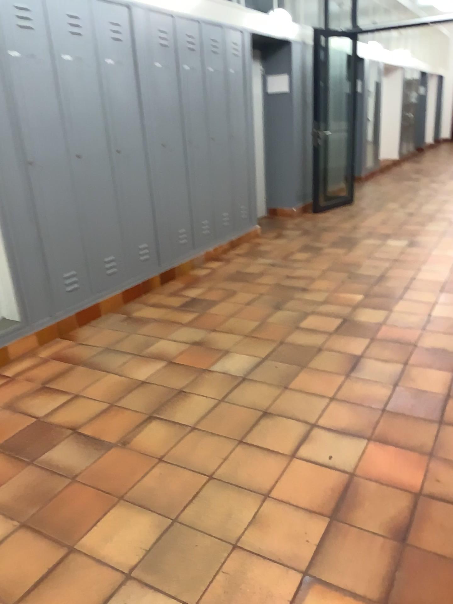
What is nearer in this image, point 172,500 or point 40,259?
point 172,500

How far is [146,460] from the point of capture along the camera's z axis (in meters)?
2.12

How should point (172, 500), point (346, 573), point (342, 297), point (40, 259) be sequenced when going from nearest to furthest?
point (346, 573) → point (172, 500) → point (40, 259) → point (342, 297)

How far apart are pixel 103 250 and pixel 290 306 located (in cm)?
147

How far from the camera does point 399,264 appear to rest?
15.1 ft

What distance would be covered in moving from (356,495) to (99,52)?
3.24m

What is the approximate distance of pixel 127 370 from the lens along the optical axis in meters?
2.91

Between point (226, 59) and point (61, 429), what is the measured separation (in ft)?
12.9

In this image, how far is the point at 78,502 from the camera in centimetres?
190

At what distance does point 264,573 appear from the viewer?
1.54 metres

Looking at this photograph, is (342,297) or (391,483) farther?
(342,297)

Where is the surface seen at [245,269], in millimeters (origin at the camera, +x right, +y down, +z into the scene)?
(189, -251, 4750)

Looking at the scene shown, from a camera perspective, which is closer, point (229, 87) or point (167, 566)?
point (167, 566)

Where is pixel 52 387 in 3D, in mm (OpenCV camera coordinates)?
(-962, 508, 2773)

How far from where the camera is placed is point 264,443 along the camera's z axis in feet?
7.18

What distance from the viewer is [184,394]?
8.65 feet

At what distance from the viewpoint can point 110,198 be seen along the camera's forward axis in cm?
379

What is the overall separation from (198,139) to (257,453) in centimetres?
333

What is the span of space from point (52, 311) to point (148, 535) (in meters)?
2.11

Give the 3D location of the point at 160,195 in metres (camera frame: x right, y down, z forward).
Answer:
(-0.56, -0.86, 4.31)

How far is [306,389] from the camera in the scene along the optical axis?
2609 millimetres

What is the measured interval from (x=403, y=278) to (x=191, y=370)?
2258mm

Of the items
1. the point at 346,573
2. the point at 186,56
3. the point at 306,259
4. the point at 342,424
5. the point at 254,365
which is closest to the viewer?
the point at 346,573
